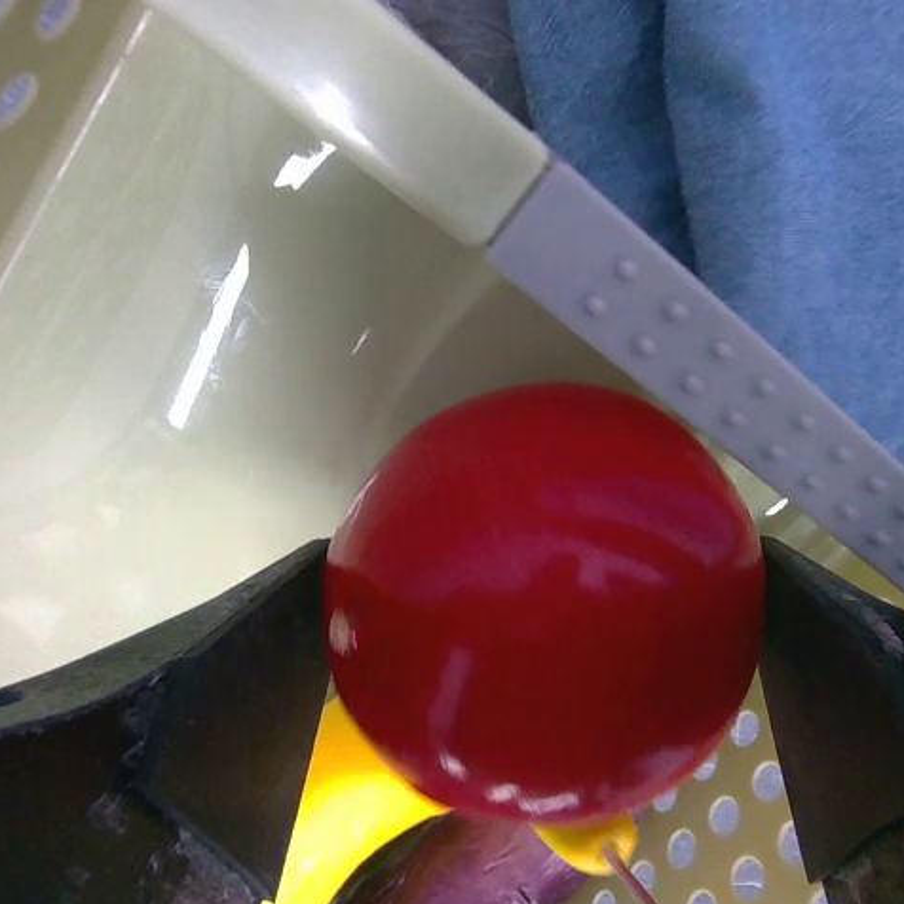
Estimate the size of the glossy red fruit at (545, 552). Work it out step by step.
True size ~ 6.6 cm
Endpoints: (545, 386), (545, 821)
Size in pixels = 821 - 386 = 435 px
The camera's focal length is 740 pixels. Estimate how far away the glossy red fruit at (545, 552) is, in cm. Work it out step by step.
Depth = focal length * true size / size in pixels = 740 * 6.6 / 435 = 11.2 cm
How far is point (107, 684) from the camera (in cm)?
7.8
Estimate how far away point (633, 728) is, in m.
0.11
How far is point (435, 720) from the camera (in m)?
0.11
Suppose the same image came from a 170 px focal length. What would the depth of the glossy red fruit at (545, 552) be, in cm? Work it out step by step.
Depth = focal length * true size / size in pixels = 170 * 6.6 / 435 = 2.6 cm
